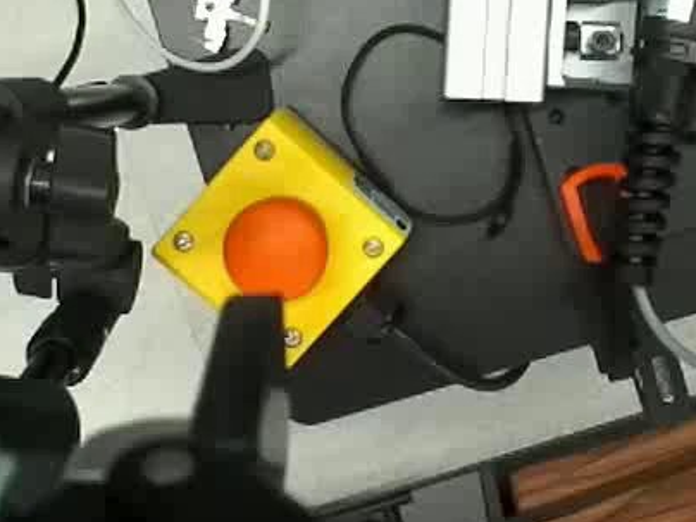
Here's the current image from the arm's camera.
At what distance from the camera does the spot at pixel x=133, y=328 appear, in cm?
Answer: 132.0 cm.
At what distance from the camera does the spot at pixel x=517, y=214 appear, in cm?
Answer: 57.3 cm.
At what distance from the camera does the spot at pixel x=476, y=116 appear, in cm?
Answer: 56.7 cm.
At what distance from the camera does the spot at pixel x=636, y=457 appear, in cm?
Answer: 115.7 cm.
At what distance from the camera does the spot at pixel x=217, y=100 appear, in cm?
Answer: 56.8 cm.
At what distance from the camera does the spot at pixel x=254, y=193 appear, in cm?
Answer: 53.2 cm.
